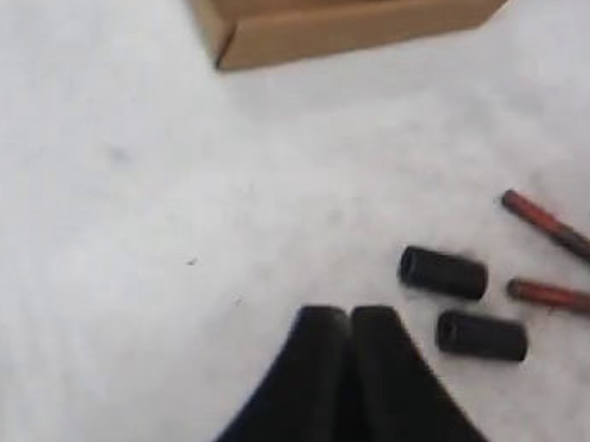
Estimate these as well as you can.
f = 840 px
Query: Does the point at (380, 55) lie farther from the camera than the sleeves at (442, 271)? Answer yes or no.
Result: yes
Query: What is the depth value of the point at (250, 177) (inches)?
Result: 14 in
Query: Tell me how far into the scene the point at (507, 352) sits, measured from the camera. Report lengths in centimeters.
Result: 35 cm
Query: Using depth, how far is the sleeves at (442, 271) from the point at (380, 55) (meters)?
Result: 0.12 m
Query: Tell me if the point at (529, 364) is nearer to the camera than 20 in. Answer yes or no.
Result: yes
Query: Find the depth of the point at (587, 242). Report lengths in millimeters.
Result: 381 mm
